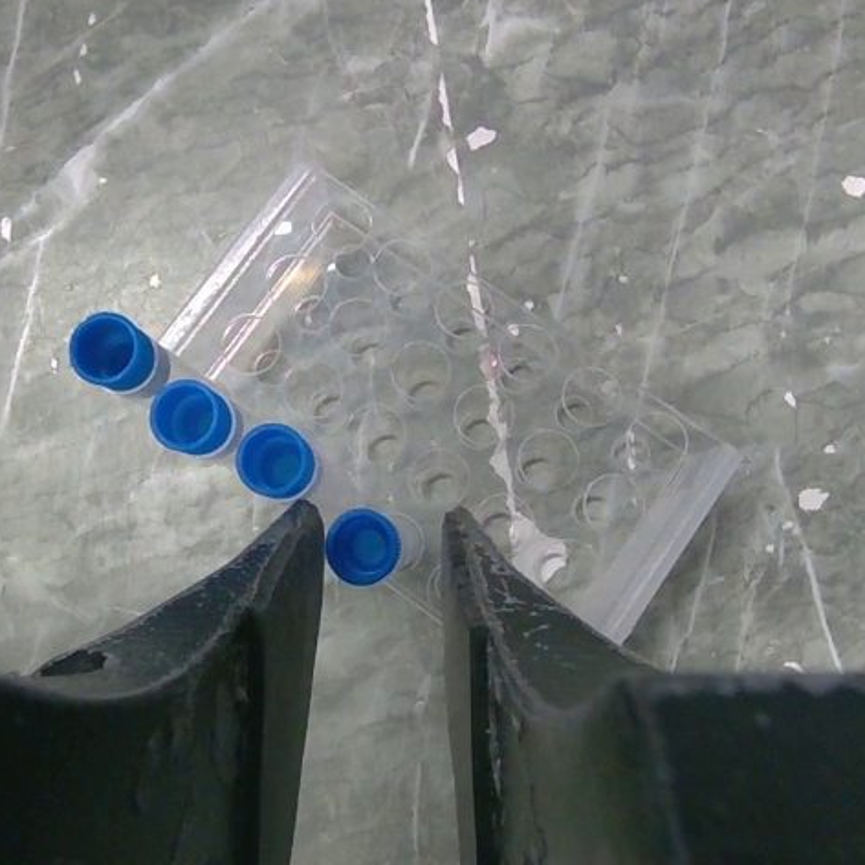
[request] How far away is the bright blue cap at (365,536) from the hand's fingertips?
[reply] 0.3 inches
